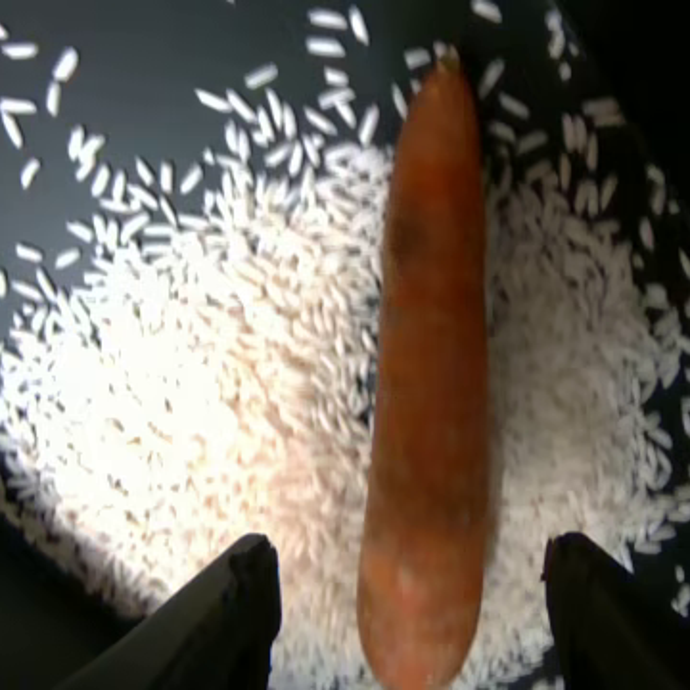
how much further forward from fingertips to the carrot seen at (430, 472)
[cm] 2.4 cm
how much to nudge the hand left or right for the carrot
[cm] Right: 0.5 cm
